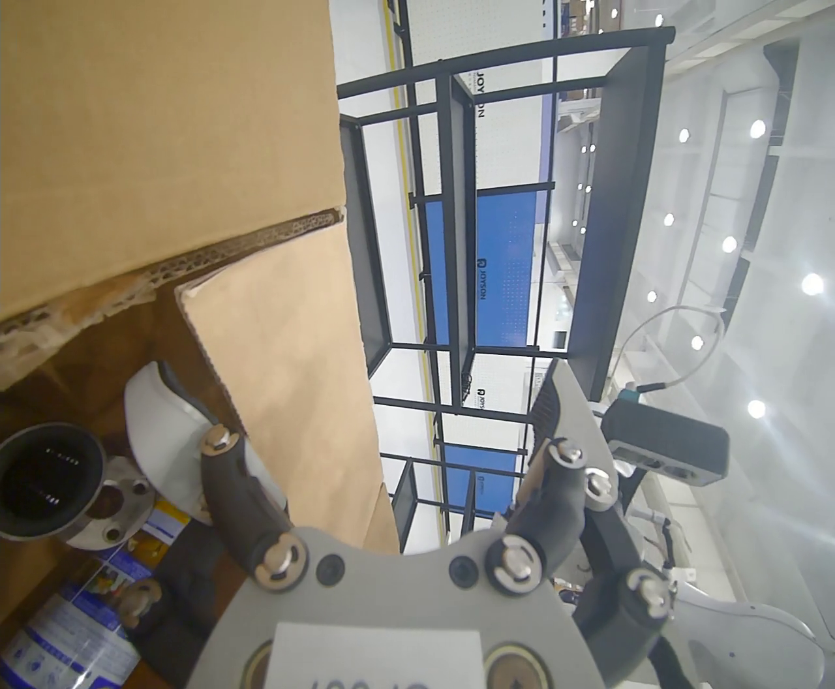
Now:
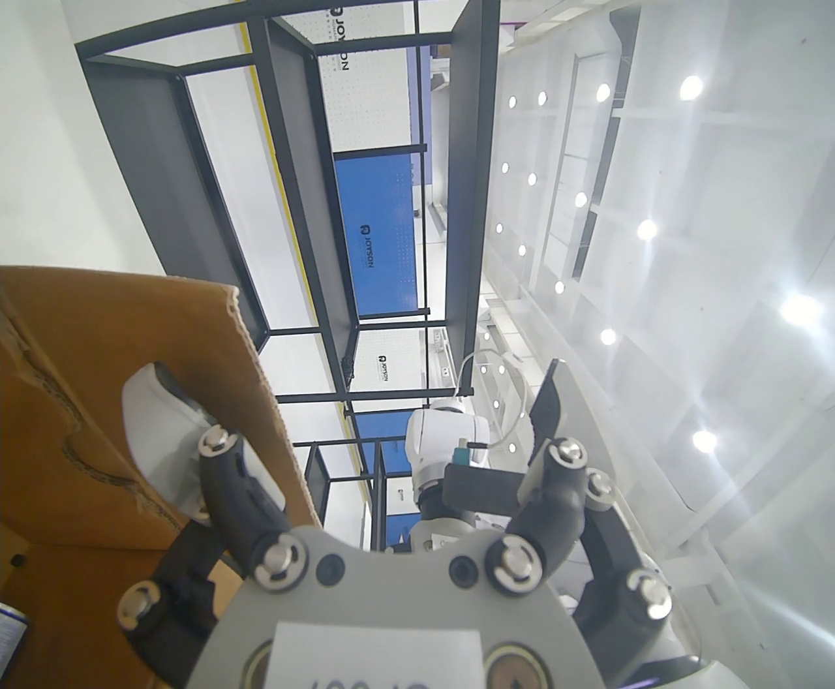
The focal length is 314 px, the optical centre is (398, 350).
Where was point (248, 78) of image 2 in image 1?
[395, 130]
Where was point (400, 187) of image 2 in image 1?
[521, 224]
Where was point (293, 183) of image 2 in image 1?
[450, 212]
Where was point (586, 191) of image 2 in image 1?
[737, 235]
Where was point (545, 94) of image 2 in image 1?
[688, 131]
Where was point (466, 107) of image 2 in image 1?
[622, 144]
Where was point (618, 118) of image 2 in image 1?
[777, 156]
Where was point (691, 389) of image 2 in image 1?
out of view
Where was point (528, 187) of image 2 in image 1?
[663, 228]
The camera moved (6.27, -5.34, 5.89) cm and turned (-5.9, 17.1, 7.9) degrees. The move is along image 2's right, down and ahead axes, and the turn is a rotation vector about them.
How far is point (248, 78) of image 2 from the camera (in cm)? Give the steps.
Match in image 1: (395, 130)
Lens distortion: too large to triangulate
Depth ≈ 205.5 cm
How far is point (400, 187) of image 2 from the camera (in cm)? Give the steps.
Match in image 1: (521, 224)
Lens distortion: small
Without the rotation = (521, 224) rotated by (5.9, -17.1, -7.9) degrees = (405, 184)
Shift in x = 405 − 400 = 5 px, too small to triangulate
Depth ≈ 259.8 cm
